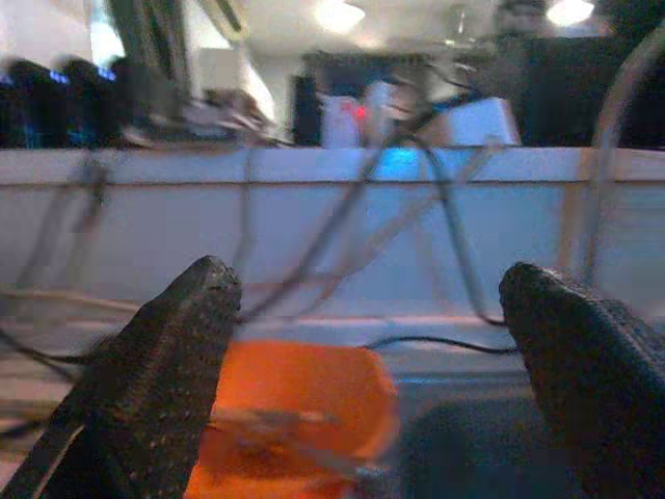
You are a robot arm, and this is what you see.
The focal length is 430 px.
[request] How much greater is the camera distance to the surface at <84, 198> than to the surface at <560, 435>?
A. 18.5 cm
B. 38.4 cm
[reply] B
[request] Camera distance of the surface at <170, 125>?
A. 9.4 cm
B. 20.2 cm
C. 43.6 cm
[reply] C
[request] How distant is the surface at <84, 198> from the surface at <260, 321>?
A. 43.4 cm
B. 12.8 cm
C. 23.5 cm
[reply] C
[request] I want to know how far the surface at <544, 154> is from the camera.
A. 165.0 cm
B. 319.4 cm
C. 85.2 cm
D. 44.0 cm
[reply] D
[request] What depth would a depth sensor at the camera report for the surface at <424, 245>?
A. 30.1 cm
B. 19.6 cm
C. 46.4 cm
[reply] C
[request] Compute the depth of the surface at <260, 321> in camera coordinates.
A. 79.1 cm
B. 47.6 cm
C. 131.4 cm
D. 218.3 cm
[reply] B
